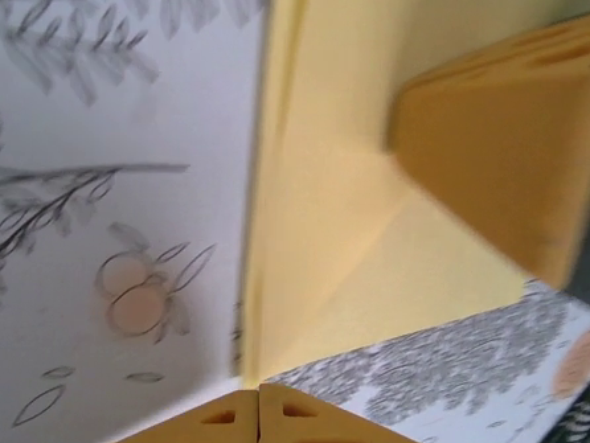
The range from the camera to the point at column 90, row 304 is 8.1 cm.
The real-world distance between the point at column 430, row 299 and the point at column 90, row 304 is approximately 8.5 cm.
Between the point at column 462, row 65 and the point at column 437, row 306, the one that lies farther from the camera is the point at column 437, row 306.
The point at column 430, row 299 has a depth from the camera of 13.3 cm.
